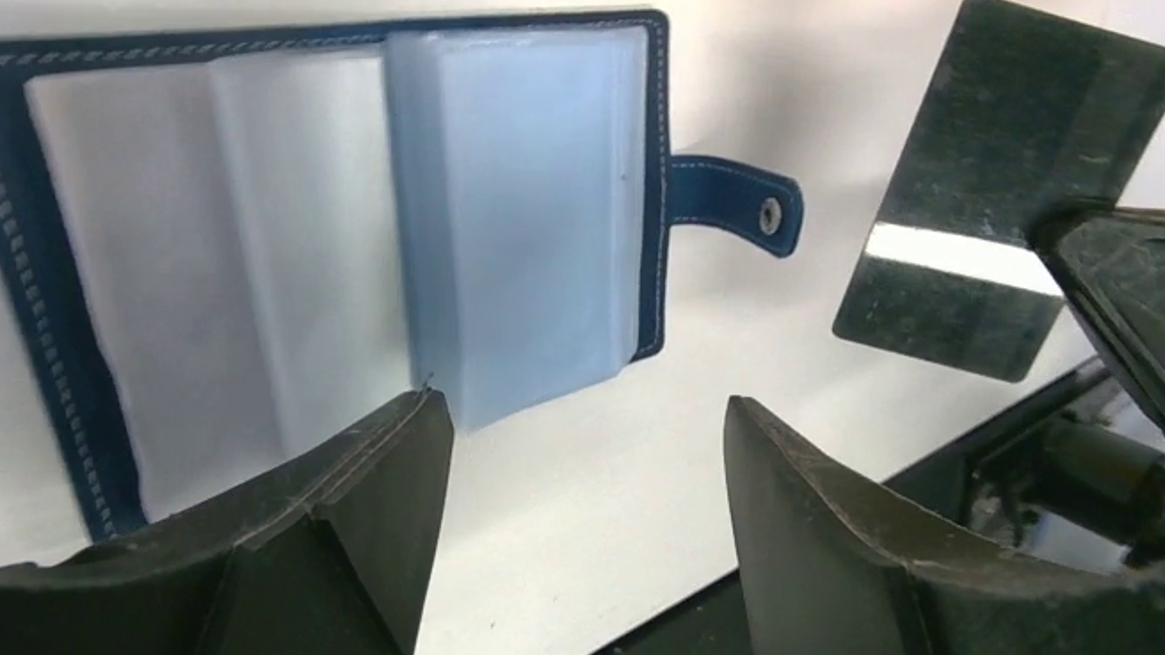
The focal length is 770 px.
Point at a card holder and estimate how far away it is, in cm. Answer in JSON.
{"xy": [317, 216], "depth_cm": 17.2}
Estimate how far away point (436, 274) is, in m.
0.187
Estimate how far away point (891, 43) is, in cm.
28.0
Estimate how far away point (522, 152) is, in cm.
18.7
